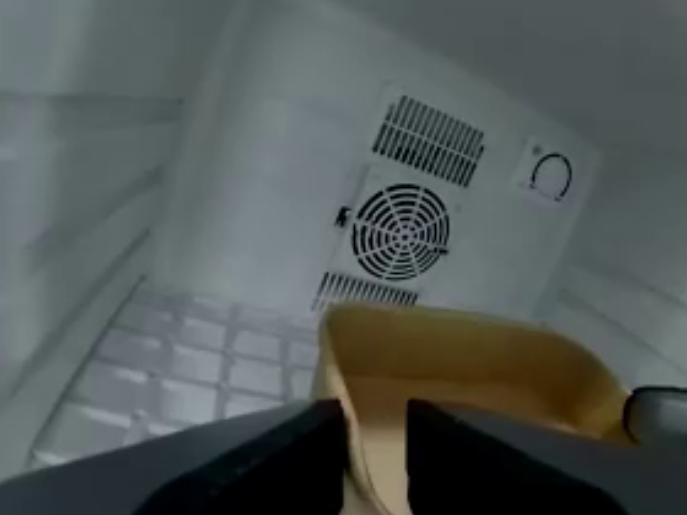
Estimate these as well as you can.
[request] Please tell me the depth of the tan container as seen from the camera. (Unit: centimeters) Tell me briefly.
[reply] 16.6 centimetres, roughly.
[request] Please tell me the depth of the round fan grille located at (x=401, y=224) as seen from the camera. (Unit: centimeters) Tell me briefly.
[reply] 27.8 centimetres, roughly.
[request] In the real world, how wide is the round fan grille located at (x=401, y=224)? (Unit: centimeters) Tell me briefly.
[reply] The round fan grille located at (x=401, y=224): about 7.7 centimetres.
